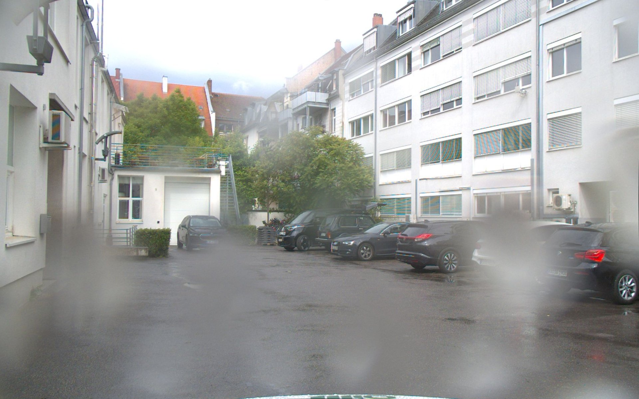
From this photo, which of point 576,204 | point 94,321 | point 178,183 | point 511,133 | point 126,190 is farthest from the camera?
point 126,190

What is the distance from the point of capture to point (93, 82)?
20081mm

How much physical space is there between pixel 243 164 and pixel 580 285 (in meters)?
33.6

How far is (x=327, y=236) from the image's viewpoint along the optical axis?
22.9m

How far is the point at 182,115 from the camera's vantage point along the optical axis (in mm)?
59719

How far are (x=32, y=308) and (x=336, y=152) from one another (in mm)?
30418

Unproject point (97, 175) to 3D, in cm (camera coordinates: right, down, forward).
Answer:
(-947, -81, 2237)

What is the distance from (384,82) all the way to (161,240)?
79.3ft

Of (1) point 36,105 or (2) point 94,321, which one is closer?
(2) point 94,321

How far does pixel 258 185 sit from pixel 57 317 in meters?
28.7

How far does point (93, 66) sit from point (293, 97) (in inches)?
1424

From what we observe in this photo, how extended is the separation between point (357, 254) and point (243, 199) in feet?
73.6

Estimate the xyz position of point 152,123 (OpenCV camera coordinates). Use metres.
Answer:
(-18.07, -7.31, 56.33)

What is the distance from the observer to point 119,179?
28.7m

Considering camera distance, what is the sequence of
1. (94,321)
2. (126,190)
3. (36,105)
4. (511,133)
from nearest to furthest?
(94,321)
(36,105)
(511,133)
(126,190)

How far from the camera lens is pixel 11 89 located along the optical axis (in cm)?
732

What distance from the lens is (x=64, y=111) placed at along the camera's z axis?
432 inches

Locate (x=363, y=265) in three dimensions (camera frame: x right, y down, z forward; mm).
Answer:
(1317, 2212, 17999)

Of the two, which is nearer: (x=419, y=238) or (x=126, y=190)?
(x=419, y=238)

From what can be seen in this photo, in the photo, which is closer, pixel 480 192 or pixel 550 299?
pixel 550 299

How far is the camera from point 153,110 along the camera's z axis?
58.7m

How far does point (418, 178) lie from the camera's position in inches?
1352

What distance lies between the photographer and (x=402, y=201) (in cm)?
3632
